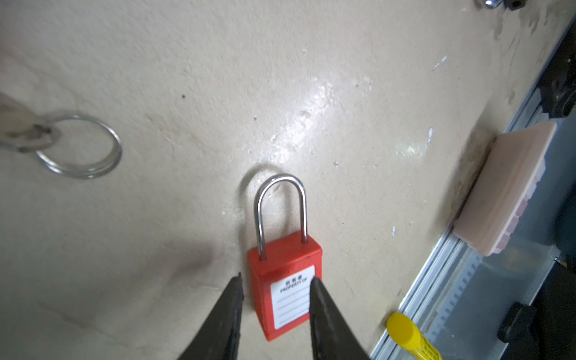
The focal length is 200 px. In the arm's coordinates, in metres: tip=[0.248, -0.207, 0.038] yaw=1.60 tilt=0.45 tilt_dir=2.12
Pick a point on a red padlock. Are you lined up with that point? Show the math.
Red padlock: at (285, 280)
Spot straight below the gripper: (268, 277)
Offset right in the picture ≈ 0.009 m
Offset up in the picture ≈ -0.005 m
Picture right, in the arm's axes = (cos(yaw), sin(yaw)) = (cos(1.60), sin(1.60)) = (-0.029, 1.000)
Picture up, in the arm's axes = (-sin(yaw), cos(yaw)) = (-1.000, -0.029)
Move = offset right × picture right + offset up × picture up = 0.009 × (-0.029, 1.000) + (-0.005) × (-1.000, -0.029) = (0.005, 0.009) m
New position = tip + move = (0.248, -0.207) + (0.005, 0.009) = (0.253, -0.198) m
Distance to move = √(0.005² + 0.009²) = 0.010 m
Lined up (within 0.02 m)? 0.010 < 0.02, so yes
